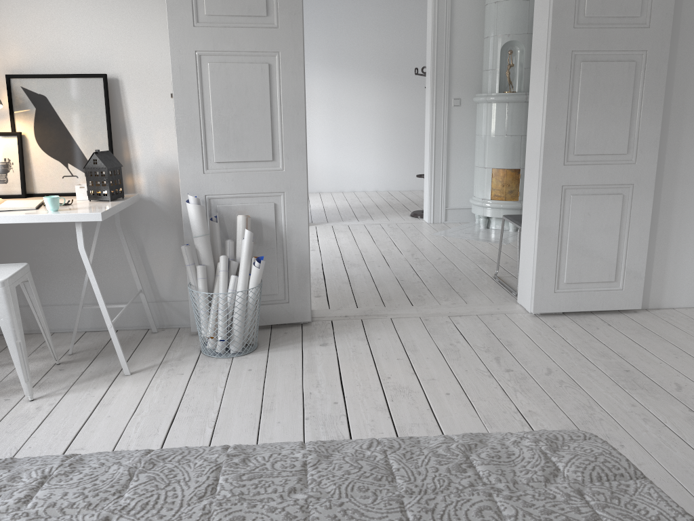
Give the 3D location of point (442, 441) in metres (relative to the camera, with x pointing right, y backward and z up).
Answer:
(0.18, -1.12, -0.34)

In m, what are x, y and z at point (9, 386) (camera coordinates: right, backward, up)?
(-1.53, -2.72, -0.58)

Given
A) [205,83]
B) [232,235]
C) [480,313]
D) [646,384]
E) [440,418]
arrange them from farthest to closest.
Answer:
[480,313] > [232,235] > [205,83] > [646,384] > [440,418]

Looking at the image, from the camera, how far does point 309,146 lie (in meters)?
8.98

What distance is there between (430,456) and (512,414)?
4.85 feet

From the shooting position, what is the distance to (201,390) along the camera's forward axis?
8.72ft

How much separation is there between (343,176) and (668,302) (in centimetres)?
602

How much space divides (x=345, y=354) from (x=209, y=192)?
3.61 ft

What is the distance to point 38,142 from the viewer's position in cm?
309

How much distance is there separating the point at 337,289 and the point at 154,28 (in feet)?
6.51

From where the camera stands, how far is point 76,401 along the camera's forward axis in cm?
256

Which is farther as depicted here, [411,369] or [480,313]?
[480,313]

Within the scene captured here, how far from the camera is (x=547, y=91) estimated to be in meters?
3.24

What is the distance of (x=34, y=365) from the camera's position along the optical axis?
2.95m

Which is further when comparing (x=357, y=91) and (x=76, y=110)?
(x=357, y=91)

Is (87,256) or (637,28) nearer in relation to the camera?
(87,256)

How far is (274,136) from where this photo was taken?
3170 millimetres

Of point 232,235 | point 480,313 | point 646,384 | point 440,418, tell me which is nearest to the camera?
point 440,418

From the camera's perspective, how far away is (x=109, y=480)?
982 millimetres

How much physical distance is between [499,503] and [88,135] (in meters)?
2.87

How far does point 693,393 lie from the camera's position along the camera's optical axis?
2574 mm

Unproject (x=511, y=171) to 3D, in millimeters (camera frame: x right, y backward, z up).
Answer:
(1604, -5867, 849)

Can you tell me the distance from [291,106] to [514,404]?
1.83 meters
